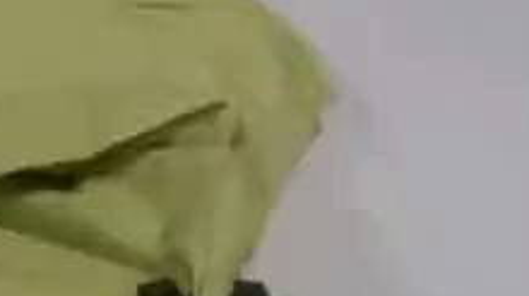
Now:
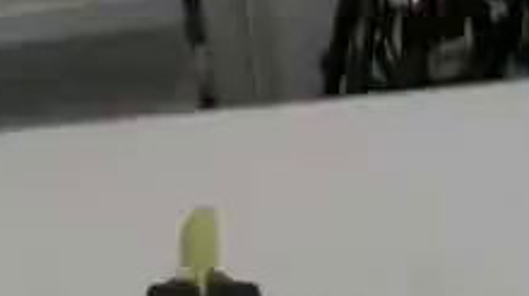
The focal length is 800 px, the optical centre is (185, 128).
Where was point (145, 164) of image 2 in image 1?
out of view
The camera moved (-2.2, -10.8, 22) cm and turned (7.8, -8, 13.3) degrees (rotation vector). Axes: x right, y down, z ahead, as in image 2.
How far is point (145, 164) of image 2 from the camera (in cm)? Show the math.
Match in image 1: out of view, so can't triangulate
Depth by eye ≈ 38.7 cm
